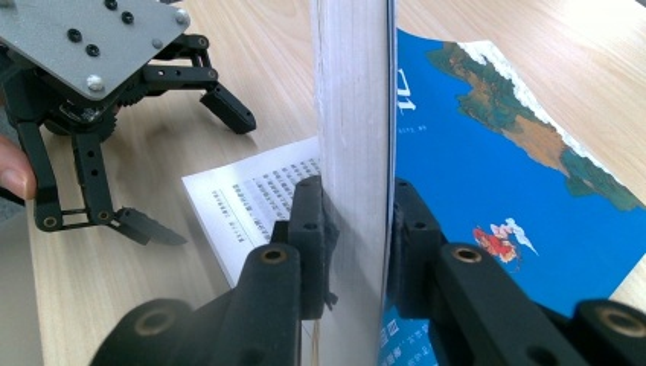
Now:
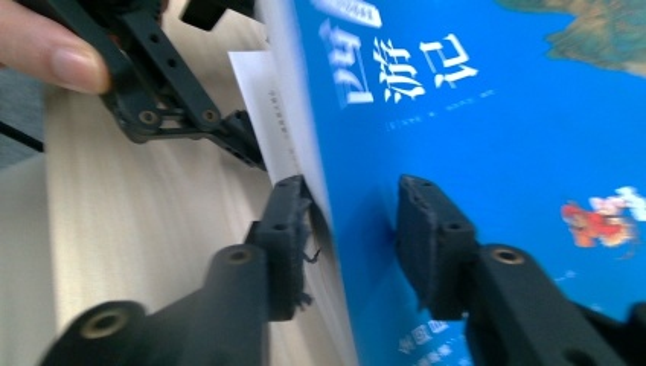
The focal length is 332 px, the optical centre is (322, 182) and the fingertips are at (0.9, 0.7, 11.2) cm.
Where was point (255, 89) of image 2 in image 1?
[200, 193]
